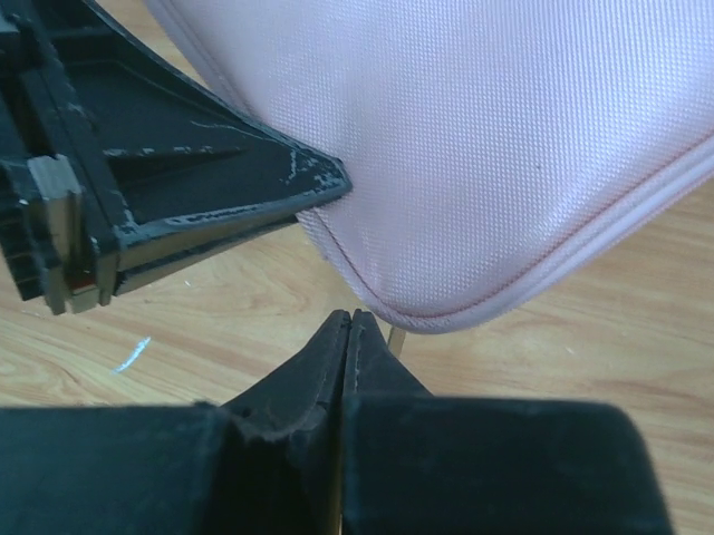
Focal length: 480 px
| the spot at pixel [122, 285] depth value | 13.8 cm. |
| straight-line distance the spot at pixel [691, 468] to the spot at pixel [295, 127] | 22.7 cm. |
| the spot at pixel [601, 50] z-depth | 13.3 cm. |
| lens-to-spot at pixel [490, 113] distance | 14.0 cm. |
